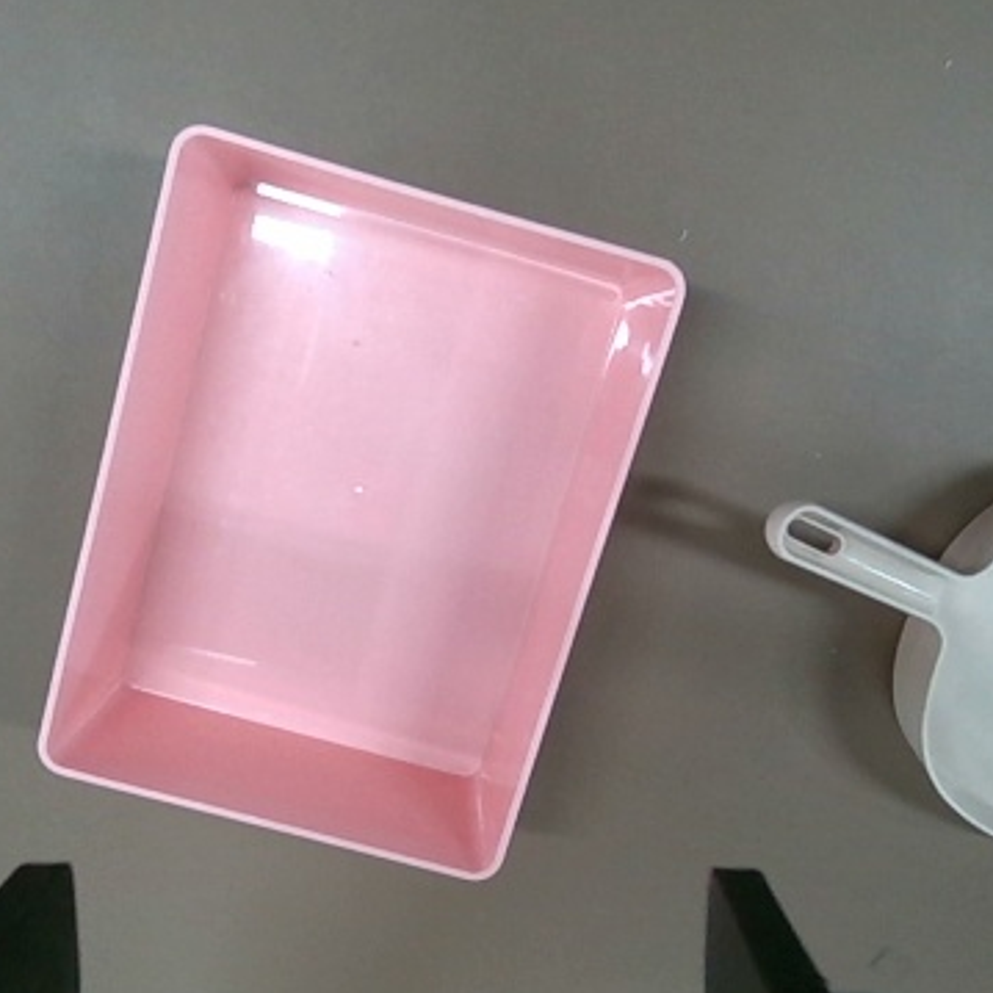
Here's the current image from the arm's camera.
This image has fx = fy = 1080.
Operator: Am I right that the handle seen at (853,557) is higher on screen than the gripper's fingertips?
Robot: yes
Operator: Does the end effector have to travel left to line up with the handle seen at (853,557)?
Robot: no
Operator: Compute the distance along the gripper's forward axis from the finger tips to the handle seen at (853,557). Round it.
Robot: 38 cm
